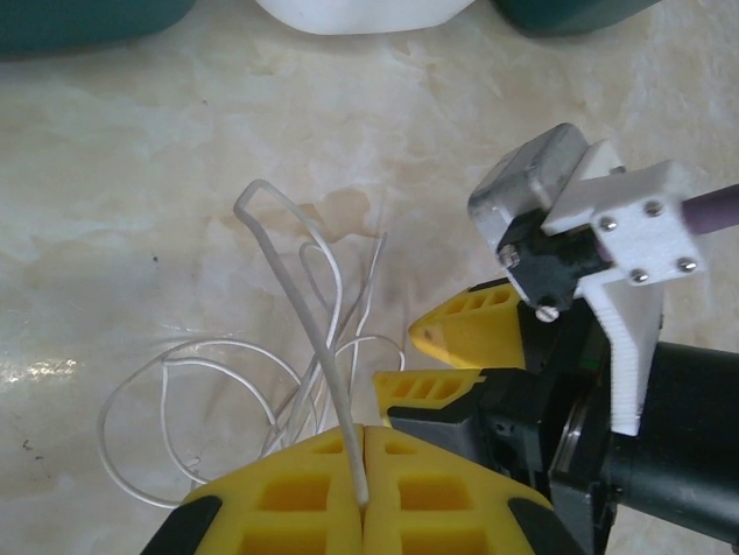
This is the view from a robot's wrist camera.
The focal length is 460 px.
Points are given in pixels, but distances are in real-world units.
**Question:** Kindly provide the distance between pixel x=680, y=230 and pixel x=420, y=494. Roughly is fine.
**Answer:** ~0.08 meters.

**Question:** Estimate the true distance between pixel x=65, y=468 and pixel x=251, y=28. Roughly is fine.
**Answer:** ~0.20 meters.

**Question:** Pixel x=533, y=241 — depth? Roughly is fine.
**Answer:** ~0.11 meters.

